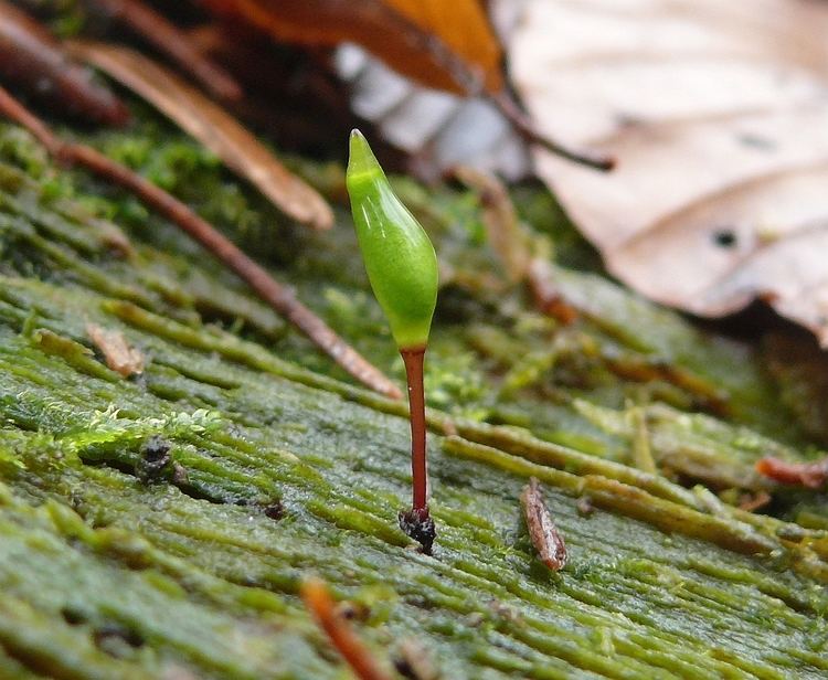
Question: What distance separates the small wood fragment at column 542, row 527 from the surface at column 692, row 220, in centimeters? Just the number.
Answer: 1.8

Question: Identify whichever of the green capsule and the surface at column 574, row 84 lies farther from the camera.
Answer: surface at column 574, row 84

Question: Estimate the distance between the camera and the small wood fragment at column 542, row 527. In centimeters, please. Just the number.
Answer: 3.1

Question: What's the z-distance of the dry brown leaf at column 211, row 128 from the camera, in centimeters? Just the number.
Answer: 4.3

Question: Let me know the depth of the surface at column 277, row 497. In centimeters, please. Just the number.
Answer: 3.0

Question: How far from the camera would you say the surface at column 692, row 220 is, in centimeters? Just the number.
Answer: 4.5

